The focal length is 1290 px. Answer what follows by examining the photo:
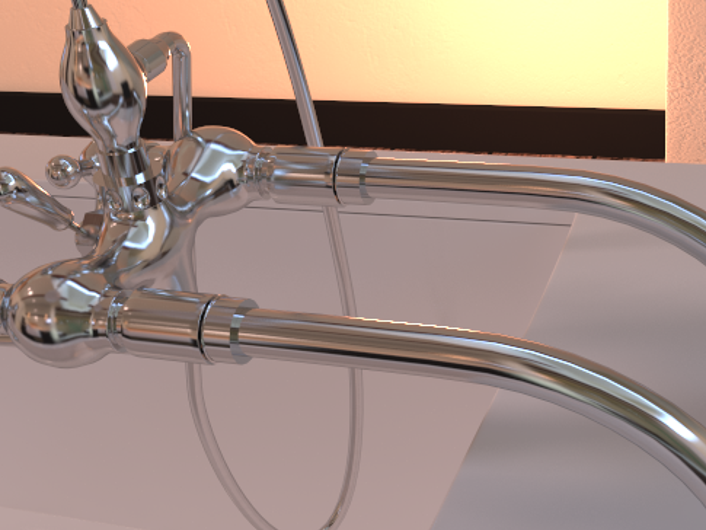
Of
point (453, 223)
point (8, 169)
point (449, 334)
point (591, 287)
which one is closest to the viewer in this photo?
point (449, 334)

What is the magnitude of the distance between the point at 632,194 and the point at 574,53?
76.7 inches

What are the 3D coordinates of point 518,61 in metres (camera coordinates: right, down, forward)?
(0.33, -0.40, 2.56)

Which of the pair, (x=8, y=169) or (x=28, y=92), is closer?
(x=8, y=169)

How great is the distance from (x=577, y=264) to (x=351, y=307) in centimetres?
16

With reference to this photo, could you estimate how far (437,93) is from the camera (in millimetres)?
2661

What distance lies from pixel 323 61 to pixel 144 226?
2.13 meters

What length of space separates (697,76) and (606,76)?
2.12 ft

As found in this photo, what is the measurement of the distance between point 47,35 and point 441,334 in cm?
258

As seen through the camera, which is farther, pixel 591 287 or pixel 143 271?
pixel 591 287

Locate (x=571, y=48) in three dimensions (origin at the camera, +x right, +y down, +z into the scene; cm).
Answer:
(42, -41, 251)

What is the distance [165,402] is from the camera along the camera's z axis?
3.90ft

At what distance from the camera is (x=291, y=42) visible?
78cm

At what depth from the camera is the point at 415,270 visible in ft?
3.32

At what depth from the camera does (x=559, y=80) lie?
100 inches

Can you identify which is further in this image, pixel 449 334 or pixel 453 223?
pixel 453 223

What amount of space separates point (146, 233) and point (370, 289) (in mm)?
433

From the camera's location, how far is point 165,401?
46.8 inches

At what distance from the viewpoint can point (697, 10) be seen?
5.98 ft

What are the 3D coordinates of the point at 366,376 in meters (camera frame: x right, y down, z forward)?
(0.01, 0.09, 1.09)

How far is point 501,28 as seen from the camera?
2.53m

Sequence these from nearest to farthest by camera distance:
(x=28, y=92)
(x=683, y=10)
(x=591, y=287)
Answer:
(x=591, y=287) < (x=683, y=10) < (x=28, y=92)

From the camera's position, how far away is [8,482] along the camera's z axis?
1.31 m
